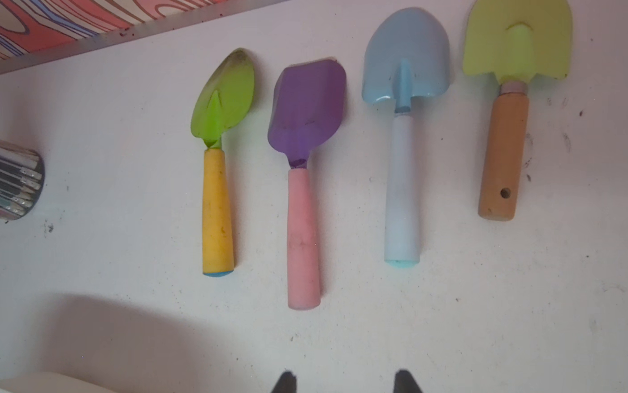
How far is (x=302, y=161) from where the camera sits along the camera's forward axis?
24.4cm

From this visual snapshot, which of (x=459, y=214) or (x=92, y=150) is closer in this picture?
(x=459, y=214)

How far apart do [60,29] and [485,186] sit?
0.545 m

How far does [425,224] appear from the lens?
223 millimetres

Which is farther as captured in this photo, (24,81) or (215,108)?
(24,81)

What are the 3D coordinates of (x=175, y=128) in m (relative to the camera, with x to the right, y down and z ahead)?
(-0.143, -0.065, 0.337)

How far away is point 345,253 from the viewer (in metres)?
0.241

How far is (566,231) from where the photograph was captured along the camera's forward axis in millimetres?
187

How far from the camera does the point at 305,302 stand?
0.730 ft

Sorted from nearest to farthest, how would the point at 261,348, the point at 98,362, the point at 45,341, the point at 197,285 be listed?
the point at 261,348 → the point at 197,285 → the point at 98,362 → the point at 45,341

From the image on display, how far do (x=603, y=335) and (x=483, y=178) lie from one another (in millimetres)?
118

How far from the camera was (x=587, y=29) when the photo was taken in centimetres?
20.9

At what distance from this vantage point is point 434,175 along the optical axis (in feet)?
0.749

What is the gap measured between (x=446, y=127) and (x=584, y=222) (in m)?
0.113

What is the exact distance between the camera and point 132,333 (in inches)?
11.89

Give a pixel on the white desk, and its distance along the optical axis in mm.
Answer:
[580, 321], 174 mm

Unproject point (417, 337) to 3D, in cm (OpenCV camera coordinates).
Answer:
(7.6, 9.7, 20.8)

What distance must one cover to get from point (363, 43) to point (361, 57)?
1.3 centimetres
